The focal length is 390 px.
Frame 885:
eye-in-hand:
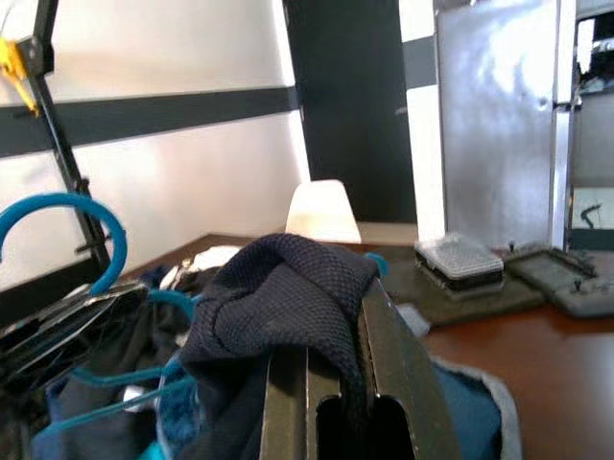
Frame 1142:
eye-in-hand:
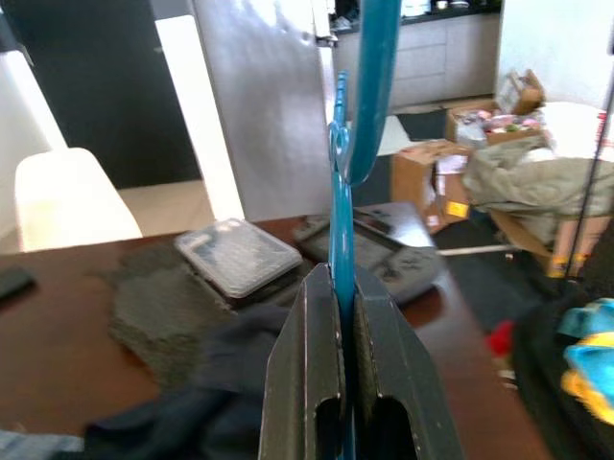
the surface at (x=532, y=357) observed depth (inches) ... 17
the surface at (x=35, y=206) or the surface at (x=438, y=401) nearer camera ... surface at (x=438, y=401)
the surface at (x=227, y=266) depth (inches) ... 16
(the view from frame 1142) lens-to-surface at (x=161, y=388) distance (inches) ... 14
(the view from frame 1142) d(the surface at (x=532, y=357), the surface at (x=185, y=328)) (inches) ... 15
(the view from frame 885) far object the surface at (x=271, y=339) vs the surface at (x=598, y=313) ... surface at (x=598, y=313)
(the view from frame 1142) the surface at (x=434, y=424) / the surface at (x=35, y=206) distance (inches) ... 52
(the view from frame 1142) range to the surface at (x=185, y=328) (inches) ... 16
